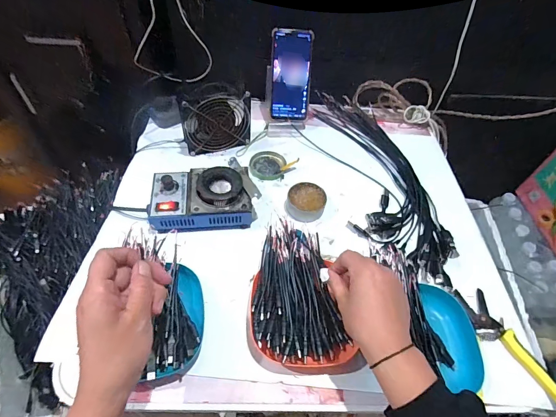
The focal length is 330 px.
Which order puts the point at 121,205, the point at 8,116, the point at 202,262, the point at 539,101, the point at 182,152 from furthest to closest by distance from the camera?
1. the point at 8,116
2. the point at 539,101
3. the point at 182,152
4. the point at 121,205
5. the point at 202,262

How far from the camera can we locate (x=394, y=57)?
0.710 m

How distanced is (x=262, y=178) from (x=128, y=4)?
0.372 m

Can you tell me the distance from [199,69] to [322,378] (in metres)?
0.574

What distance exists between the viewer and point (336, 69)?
728mm

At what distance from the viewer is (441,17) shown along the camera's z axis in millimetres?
659

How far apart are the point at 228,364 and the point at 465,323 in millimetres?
302

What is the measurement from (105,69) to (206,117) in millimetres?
258

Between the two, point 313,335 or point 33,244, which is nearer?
point 313,335

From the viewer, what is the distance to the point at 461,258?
522 mm

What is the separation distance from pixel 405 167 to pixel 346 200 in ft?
0.466

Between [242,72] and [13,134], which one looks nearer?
[242,72]

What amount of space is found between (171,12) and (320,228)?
0.450 meters

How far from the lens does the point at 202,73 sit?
657 mm

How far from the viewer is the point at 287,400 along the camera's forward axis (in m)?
0.384

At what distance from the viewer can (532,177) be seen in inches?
36.25

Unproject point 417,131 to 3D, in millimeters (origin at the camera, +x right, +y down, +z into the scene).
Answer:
(293, -163, 703)

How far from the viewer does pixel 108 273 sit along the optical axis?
0.963 feet

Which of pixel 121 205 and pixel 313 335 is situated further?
pixel 121 205

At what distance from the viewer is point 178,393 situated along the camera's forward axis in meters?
0.380

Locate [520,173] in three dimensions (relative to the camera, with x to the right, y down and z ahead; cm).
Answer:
(72.6, -10.4, 100.1)

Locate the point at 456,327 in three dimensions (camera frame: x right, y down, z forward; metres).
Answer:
(0.229, 0.152, 0.429)

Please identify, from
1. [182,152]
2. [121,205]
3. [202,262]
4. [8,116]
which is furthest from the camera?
[8,116]
